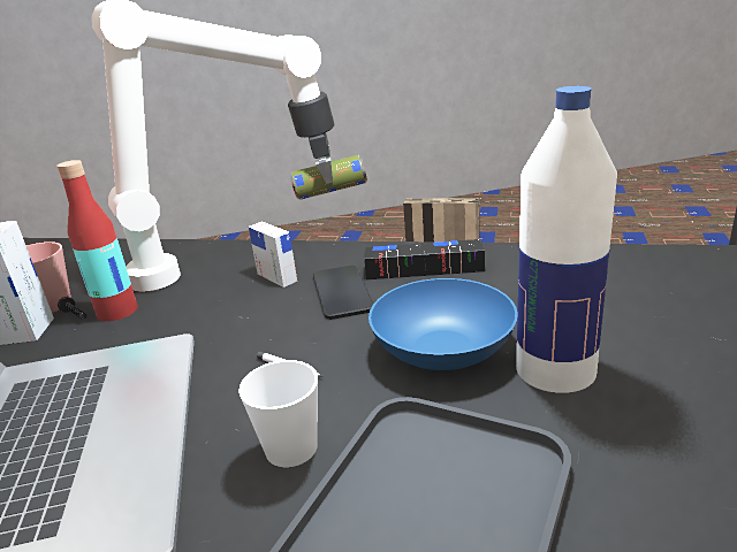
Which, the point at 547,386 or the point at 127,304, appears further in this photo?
the point at 127,304

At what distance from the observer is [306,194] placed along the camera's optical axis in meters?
1.08

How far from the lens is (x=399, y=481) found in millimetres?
545

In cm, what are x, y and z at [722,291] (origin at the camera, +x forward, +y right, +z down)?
(79.4, 47.5, 2.1)

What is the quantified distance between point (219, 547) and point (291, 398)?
0.515 ft

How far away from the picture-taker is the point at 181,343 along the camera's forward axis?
77.9 centimetres

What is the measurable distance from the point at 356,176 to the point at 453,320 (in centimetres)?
39.9

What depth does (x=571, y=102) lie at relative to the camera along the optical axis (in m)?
0.53

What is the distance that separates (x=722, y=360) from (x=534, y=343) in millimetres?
225

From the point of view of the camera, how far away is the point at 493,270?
908mm

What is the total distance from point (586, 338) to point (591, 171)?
178 millimetres

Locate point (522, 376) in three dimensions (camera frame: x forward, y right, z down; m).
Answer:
(0.666, 0.173, 0.113)

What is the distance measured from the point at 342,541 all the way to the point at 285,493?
8.1 centimetres

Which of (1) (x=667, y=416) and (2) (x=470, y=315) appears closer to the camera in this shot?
(1) (x=667, y=416)

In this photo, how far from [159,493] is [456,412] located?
29.5 centimetres

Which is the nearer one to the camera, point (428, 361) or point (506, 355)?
point (428, 361)

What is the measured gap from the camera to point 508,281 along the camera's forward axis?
0.87 meters

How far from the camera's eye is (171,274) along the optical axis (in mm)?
956

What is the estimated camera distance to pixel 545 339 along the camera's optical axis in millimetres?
617

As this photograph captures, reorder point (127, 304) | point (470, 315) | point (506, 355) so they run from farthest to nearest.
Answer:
point (127, 304)
point (470, 315)
point (506, 355)

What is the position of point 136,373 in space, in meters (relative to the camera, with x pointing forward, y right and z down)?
(0.726, -0.284, 0.119)

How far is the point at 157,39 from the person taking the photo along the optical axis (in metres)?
0.84

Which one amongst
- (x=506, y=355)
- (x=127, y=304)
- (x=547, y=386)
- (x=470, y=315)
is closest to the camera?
(x=547, y=386)
